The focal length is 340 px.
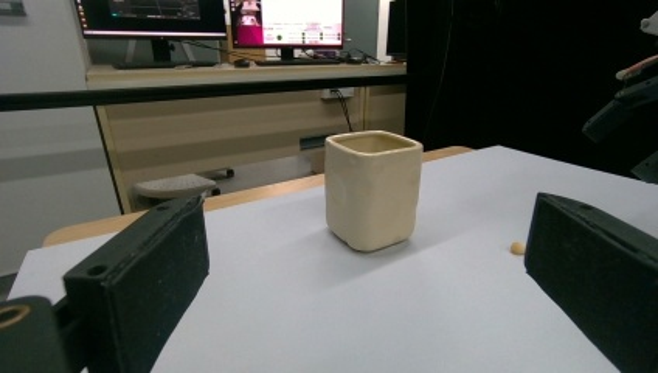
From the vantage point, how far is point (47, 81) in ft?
3.508

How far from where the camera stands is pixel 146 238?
0.221ft

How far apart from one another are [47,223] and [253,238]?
125.2 cm

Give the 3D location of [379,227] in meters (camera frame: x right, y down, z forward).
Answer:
(0.051, 0.041, 0.342)

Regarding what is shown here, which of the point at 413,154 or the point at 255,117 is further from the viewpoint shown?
the point at 255,117

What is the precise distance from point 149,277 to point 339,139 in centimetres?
31.8

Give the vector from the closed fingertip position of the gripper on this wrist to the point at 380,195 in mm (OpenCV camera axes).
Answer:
(40, 1, 213)

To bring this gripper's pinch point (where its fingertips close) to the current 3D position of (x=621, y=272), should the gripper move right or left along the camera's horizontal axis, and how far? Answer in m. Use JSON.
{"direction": "right", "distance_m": 0.046}

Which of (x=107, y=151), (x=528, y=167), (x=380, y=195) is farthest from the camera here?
(x=107, y=151)

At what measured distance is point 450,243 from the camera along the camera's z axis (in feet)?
1.214

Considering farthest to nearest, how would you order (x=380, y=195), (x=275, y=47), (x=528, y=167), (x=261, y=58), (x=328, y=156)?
1. (x=261, y=58)
2. (x=275, y=47)
3. (x=528, y=167)
4. (x=328, y=156)
5. (x=380, y=195)

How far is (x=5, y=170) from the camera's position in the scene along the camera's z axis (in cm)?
110.4

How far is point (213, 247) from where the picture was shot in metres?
0.365

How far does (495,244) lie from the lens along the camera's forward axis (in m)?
0.365

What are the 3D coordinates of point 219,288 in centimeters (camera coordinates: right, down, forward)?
(-9.8, 9.1, 30.1)

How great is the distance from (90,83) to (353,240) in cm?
122.3

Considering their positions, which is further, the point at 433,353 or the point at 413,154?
the point at 413,154

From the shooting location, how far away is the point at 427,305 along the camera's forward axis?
0.917 feet

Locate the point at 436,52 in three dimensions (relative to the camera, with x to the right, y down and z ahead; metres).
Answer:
(0.426, -0.533, 1.329)

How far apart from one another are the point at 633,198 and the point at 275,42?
171.2cm

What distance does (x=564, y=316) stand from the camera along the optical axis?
26.5 centimetres

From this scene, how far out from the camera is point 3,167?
1.101 meters

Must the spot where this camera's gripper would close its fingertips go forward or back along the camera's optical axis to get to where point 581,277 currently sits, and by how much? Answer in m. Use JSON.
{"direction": "back", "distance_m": 0.041}

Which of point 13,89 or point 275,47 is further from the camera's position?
point 275,47

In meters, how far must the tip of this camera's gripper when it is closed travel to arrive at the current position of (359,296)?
0.198

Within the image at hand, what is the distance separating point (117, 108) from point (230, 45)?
0.988 metres

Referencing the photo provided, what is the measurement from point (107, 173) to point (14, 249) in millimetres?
400
